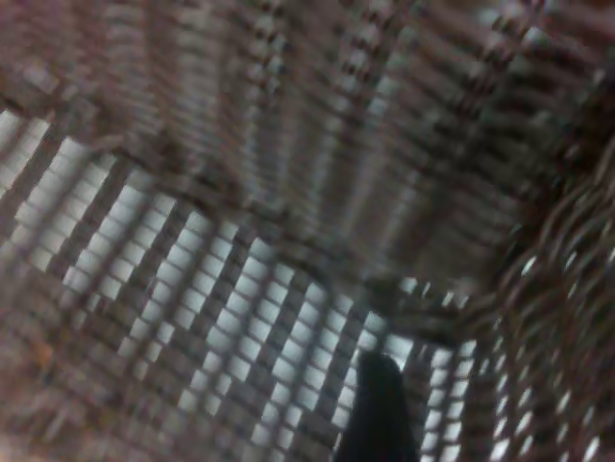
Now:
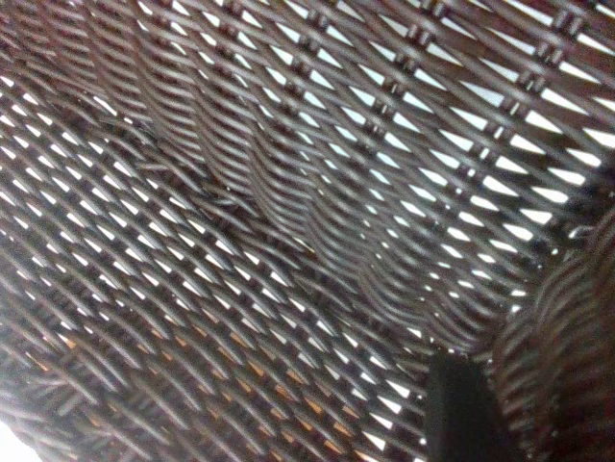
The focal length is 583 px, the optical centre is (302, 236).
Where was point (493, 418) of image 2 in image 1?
on the gripper
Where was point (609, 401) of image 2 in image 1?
on the gripper
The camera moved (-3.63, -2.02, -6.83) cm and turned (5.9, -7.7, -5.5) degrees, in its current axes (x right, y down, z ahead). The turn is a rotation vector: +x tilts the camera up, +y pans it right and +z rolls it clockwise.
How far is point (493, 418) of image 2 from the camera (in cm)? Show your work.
In image 1: it moves with the camera, so can't triangulate
Depth ≈ 9.7 cm
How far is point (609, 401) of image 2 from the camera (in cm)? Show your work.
In image 1: it moves with the camera, so can't triangulate
Depth ≈ 11.4 cm
